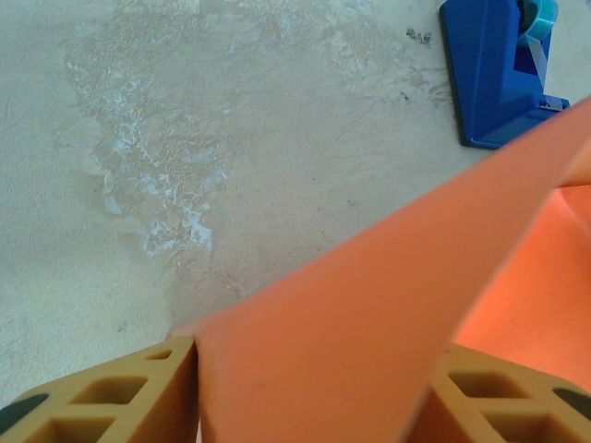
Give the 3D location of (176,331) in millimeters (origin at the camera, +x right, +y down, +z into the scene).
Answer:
(-65, 64, 203)

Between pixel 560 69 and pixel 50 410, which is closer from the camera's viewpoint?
pixel 50 410

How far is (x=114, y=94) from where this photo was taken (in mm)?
228

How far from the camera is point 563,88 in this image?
1.347ft

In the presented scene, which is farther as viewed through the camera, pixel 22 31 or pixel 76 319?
pixel 22 31

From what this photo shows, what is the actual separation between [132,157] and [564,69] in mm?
484

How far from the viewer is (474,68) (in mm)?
317

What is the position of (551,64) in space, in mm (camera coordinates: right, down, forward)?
(302, -180, 413)

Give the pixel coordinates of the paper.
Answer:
(369,305)

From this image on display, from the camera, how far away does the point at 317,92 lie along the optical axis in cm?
28.5

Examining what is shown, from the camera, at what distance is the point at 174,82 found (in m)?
0.245

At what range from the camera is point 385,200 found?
286 mm

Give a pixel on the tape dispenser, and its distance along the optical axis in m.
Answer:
[503, 70], 0.294 m

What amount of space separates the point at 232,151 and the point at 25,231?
129 mm

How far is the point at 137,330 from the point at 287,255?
103 millimetres

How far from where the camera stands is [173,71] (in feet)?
0.807

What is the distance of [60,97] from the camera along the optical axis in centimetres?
21.7

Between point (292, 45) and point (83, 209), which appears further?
point (292, 45)

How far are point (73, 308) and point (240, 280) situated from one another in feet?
0.310
